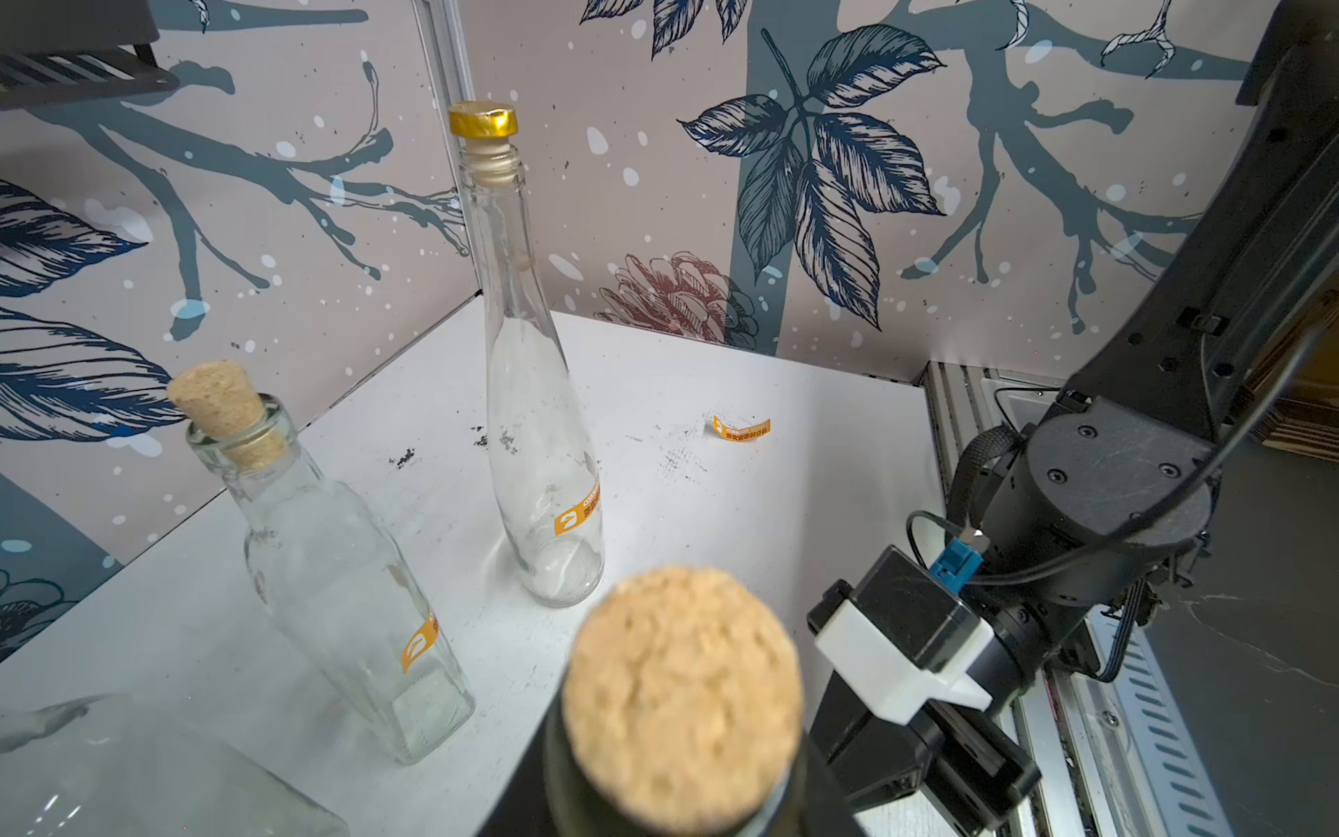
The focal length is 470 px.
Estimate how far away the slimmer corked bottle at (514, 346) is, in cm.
30.4
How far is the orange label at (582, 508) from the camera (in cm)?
31.1
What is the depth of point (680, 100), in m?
0.575
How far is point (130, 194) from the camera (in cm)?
40.2
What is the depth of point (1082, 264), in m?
0.558
